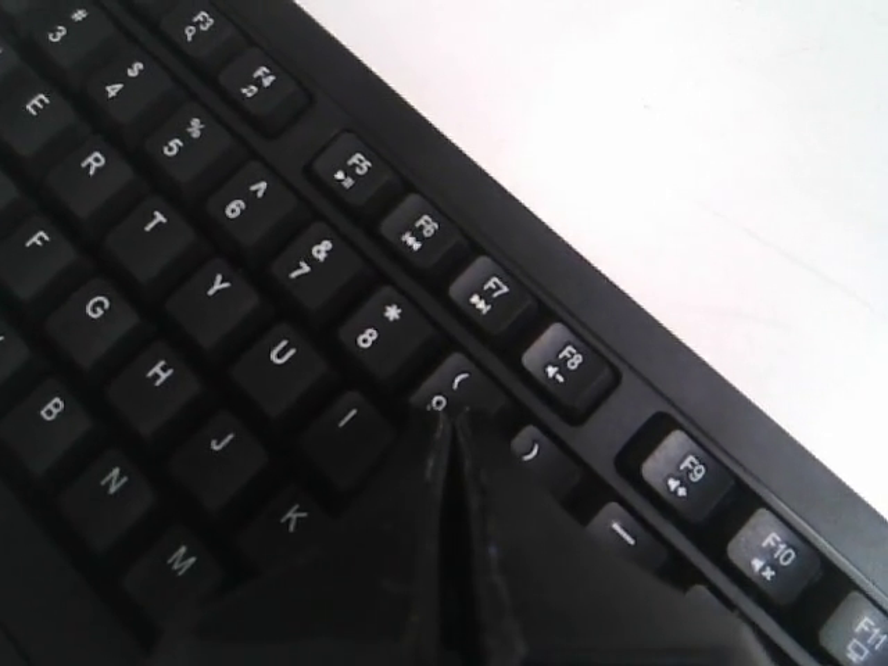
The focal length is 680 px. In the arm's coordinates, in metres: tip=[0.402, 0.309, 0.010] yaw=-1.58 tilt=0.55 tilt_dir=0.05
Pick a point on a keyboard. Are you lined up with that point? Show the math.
Keyboard: at (257, 264)
Where the gripper would land: (451, 495)
Gap right in the image ≈ -0.038 m
Gap up in the image ≈ 0.044 m
Image right, in the arm's axes = (cos(yaw), sin(yaw)) = (cos(-1.58), sin(-1.58)) = (-0.009, -1.000)
Image up, in the arm's axes = (-sin(yaw), cos(yaw)) = (1.000, -0.009)
Move = gap right * image right + gap up * image up = -0.038 * (-0.009, -1.000) + 0.044 * (1.000, -0.009) = (0.044, 0.038) m
Target = tip + move = (0.402, 0.309) + (0.044, 0.038) = (0.446, 0.347) m
Distance to move = sqrt(0.044^2 + 0.038^2) = 0.058 m
Lined up (within 0.02 m)? 0.058 >= 0.02, so no
